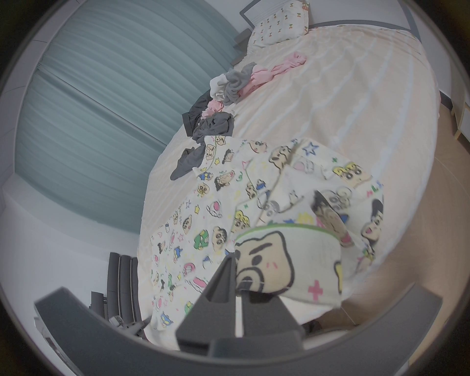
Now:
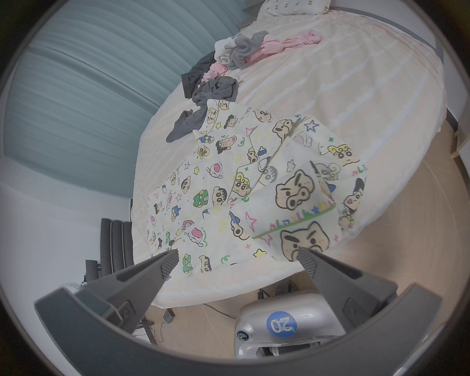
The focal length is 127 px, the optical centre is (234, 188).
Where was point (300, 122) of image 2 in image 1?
[298, 147]
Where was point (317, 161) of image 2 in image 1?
[323, 188]
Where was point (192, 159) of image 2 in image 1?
[193, 197]
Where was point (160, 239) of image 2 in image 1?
[162, 281]
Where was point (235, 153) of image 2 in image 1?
[233, 189]
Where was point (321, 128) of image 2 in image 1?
[321, 149]
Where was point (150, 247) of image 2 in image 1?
[153, 287]
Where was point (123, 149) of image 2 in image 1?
[133, 186]
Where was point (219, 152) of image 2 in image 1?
[217, 189]
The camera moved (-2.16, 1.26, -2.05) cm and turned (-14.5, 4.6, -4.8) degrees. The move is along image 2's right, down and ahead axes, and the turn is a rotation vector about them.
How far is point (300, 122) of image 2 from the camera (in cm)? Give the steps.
In image 1: (298, 147)
Lens distortion: too large to triangulate
Depth by eye ≈ 19.8 cm
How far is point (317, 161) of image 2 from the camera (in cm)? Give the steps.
In image 1: (323, 188)
Lens distortion: too large to triangulate
Depth by eye ≈ 16.4 cm
